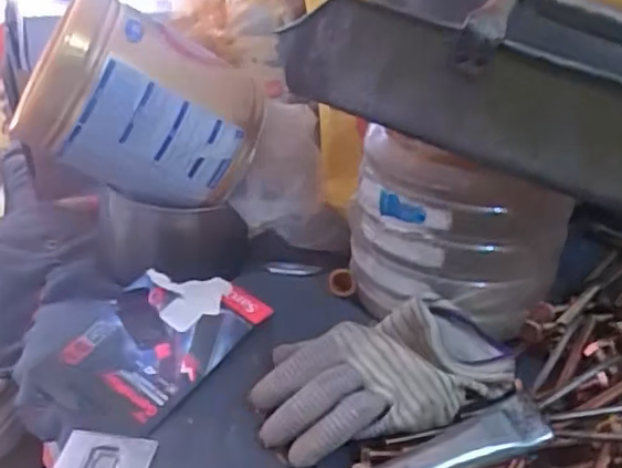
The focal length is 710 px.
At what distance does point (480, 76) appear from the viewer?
432 millimetres

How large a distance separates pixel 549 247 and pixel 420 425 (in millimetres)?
168

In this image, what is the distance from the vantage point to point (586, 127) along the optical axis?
42.6 centimetres

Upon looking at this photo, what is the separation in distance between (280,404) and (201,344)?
8.0cm

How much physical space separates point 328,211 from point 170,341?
19.6cm

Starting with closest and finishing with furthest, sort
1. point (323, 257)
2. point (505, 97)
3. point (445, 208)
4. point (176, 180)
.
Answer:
point (505, 97) < point (445, 208) < point (176, 180) < point (323, 257)

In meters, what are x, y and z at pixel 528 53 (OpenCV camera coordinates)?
(0.128, -0.106, 0.421)

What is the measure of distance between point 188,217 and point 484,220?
23.6 cm

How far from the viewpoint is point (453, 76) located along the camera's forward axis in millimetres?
437

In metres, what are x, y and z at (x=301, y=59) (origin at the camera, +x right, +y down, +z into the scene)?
(-0.007, -0.117, 0.478)

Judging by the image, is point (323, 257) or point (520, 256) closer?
point (520, 256)

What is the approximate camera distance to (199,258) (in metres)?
0.612

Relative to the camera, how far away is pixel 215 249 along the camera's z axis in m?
0.603

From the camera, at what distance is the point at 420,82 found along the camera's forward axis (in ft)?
1.471

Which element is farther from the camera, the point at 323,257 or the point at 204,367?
the point at 323,257

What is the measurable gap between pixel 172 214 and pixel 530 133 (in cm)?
28.6

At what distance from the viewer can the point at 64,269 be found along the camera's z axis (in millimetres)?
634

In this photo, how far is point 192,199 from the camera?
1.847ft

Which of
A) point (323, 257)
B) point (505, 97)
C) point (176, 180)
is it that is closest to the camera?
point (505, 97)

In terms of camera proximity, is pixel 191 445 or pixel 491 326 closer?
pixel 191 445

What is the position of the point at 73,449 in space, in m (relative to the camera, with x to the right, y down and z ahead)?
(-0.153, 0.139, 0.450)

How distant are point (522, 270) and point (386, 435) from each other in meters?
0.161

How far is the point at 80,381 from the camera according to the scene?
490 millimetres
